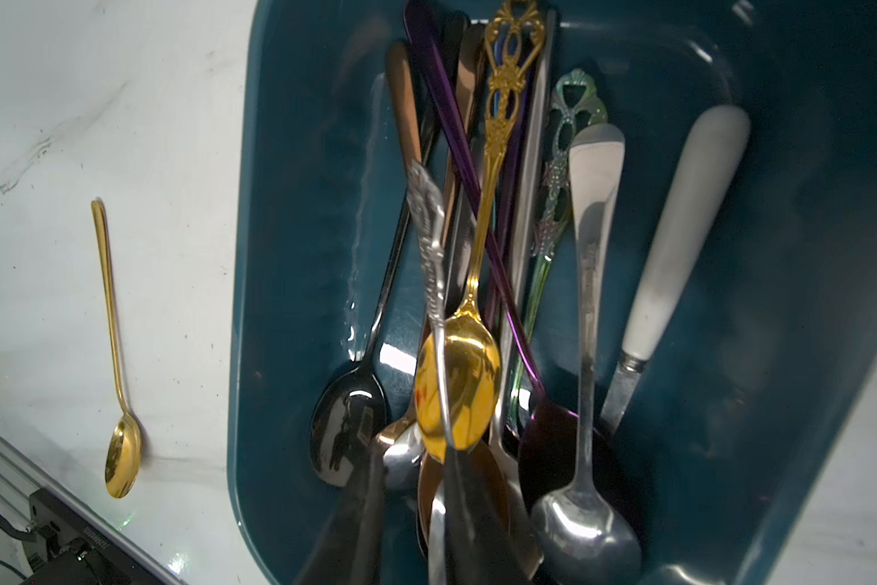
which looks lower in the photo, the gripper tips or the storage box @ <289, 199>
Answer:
the gripper tips
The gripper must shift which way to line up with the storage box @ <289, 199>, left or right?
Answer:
left
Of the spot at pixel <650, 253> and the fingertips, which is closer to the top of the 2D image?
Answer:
the spot at pixel <650, 253>
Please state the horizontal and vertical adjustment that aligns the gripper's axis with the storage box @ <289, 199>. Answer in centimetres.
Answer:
4.8 left, 4.2 up
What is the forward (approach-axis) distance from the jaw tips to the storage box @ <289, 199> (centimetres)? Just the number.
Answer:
7.5
